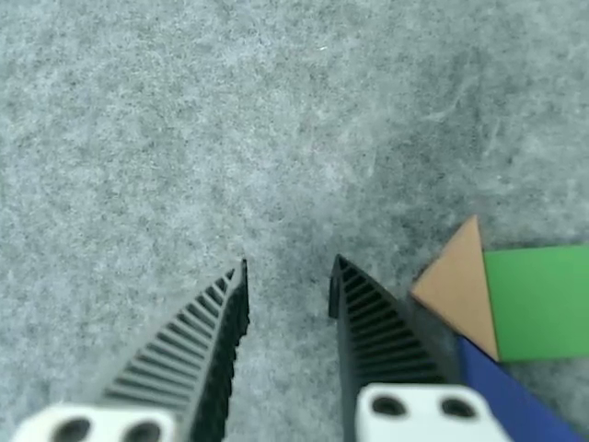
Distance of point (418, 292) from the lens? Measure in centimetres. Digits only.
13.9
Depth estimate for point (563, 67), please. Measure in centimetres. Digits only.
15.7
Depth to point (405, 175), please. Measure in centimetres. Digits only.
15.7
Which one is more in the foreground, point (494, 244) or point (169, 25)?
point (494, 244)
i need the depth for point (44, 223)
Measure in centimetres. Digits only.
17.0
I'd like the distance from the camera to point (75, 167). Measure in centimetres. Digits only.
17.2
